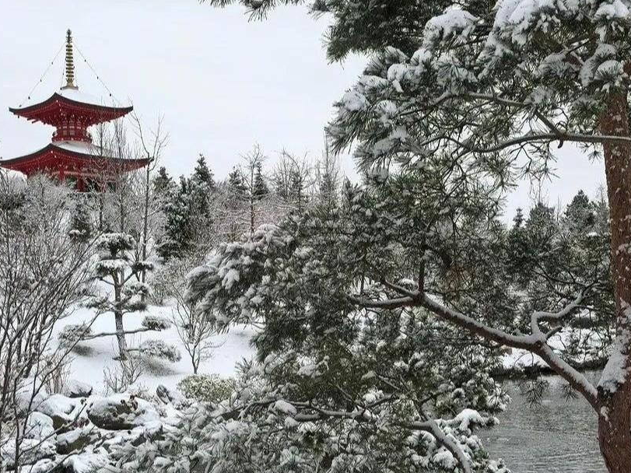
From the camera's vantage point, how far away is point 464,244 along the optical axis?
16.1 ft

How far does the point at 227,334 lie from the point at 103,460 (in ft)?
37.6

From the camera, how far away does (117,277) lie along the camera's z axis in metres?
13.8

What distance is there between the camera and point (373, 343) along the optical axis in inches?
196

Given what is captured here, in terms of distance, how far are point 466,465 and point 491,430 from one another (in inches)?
327

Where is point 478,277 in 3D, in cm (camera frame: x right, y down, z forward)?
(126, 32, 504)

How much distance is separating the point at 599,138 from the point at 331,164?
16971mm

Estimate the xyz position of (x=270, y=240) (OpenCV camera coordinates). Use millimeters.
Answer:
(-335, 32, 4704)

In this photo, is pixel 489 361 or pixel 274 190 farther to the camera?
pixel 274 190

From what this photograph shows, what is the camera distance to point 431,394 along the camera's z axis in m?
5.06

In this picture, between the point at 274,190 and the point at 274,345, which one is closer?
the point at 274,345

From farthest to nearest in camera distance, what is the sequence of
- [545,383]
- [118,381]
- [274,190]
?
[274,190] → [118,381] → [545,383]

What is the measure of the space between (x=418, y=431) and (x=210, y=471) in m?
2.55

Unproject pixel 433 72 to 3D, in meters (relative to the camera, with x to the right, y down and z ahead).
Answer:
(0.51, -0.71, 2.78)

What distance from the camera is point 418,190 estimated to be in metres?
3.88

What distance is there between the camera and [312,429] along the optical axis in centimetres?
449

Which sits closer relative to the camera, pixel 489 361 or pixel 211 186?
pixel 489 361

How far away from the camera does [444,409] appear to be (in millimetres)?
6595

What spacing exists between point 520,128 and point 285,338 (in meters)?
2.33

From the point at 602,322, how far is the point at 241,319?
111 inches

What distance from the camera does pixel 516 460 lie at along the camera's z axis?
1095cm

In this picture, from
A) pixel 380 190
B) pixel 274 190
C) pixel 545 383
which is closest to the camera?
pixel 380 190

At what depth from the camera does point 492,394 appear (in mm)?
7101
